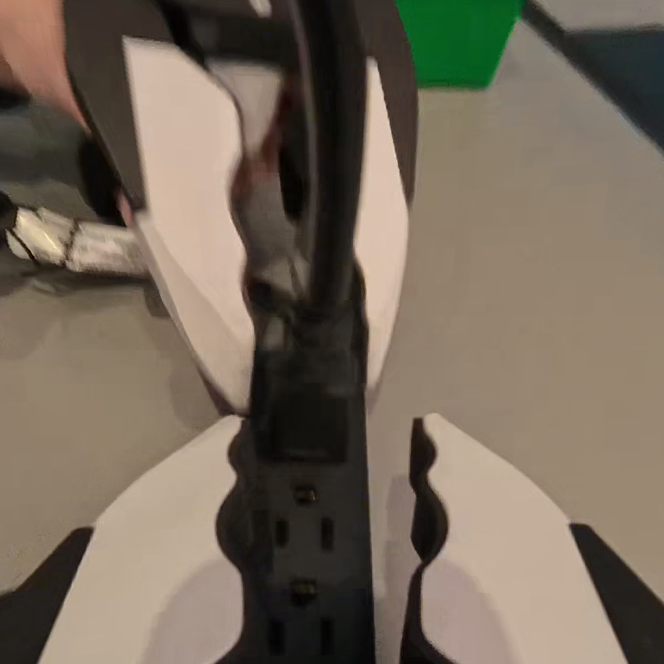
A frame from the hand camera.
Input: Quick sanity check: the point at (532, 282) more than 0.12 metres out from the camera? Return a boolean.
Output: true
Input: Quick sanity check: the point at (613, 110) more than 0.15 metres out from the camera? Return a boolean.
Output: true
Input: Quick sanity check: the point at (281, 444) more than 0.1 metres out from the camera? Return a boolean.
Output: true
